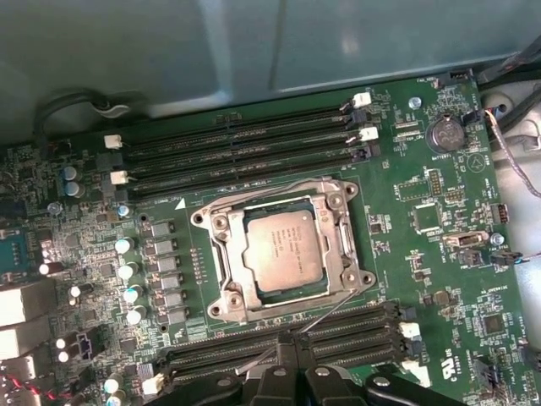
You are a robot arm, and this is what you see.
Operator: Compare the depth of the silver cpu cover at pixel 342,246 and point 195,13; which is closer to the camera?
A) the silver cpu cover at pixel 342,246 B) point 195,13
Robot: B
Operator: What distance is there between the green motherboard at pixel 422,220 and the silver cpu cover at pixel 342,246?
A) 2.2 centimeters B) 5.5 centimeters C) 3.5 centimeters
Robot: B
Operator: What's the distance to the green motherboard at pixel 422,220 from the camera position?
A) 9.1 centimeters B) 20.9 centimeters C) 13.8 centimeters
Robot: B
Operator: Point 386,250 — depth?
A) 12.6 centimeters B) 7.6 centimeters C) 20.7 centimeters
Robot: C
